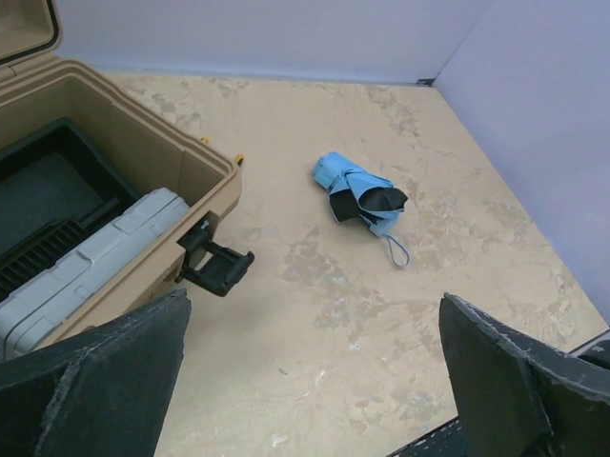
What's the extra depth of the surface at (x=459, y=58) beyond the surface at (x=164, y=182) in centimetres? No need to be exact. 52 cm
the surface at (x=442, y=273) vs the surface at (x=447, y=316), which is further away the surface at (x=442, y=273)
Determine whether the surface at (x=109, y=182) is positioned at a distance of less than 95 cm from the camera. True or false? true
